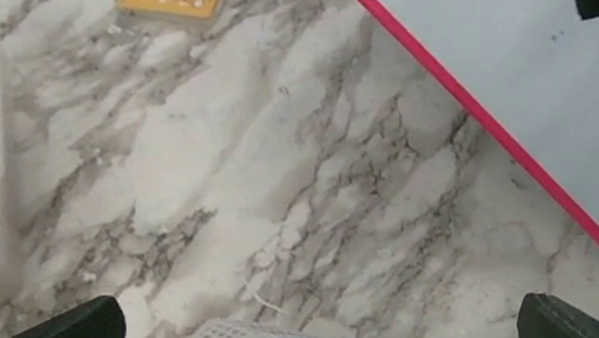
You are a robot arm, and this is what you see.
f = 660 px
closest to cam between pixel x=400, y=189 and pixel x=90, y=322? pixel x=90, y=322
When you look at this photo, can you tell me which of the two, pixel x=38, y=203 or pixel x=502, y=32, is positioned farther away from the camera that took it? pixel x=38, y=203
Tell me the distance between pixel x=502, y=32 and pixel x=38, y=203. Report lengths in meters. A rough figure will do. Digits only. 0.32
